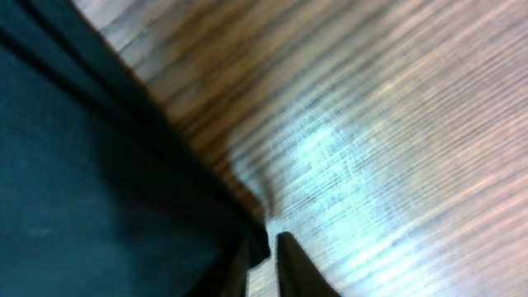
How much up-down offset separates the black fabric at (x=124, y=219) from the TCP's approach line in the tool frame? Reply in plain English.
Estimate: 0.3 inches up.
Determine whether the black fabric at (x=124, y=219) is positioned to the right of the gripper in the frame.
No
